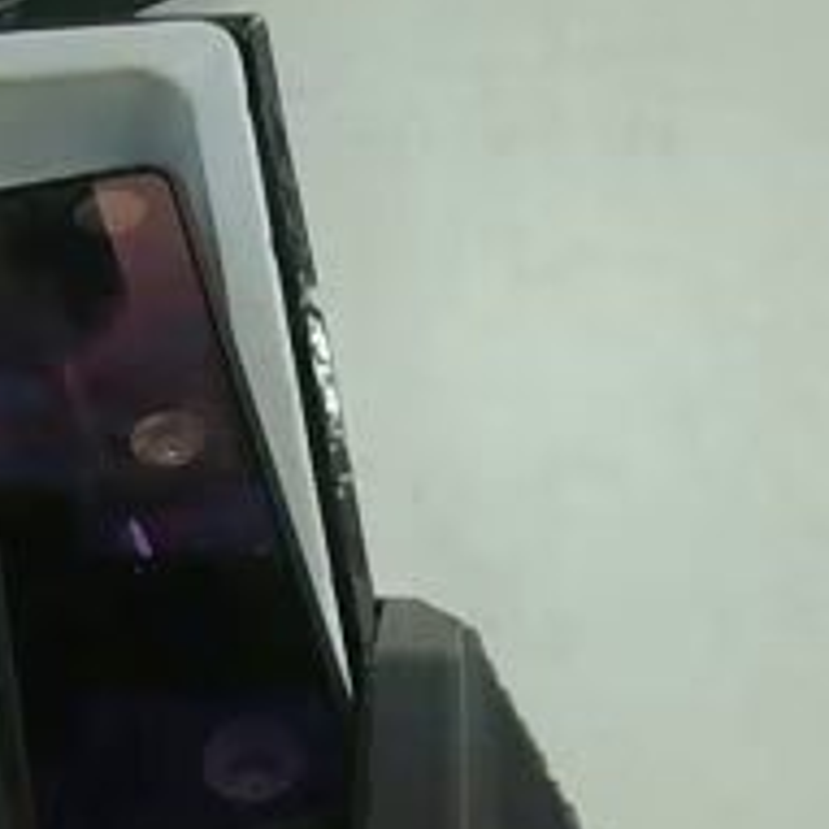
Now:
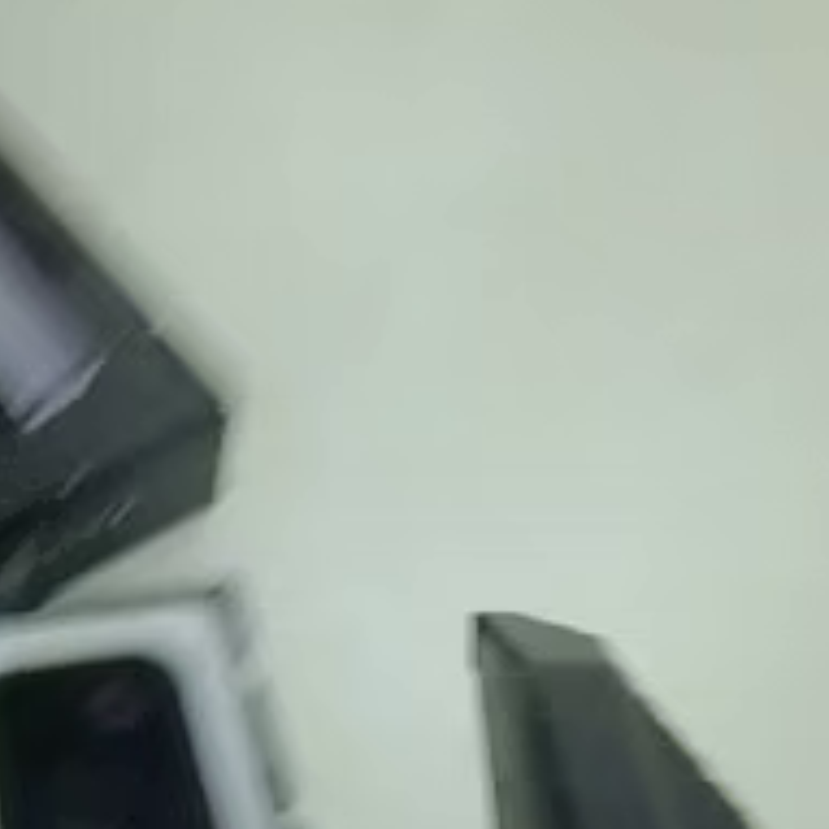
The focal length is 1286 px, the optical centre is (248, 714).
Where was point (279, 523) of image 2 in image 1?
out of view
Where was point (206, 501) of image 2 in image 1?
out of view
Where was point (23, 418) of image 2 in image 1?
out of view
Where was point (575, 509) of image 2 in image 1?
[685, 22]
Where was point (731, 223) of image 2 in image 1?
out of view
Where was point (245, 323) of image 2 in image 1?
out of view
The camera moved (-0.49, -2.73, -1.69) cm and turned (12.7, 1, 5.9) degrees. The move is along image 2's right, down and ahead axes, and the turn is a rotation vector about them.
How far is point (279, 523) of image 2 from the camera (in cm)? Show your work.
Same point in image 1: out of view, so can't triangulate
Depth by eye: about 21.4 cm
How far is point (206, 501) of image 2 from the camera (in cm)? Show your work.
Same point in image 1: out of view, so can't triangulate
Depth by eye: about 20.7 cm
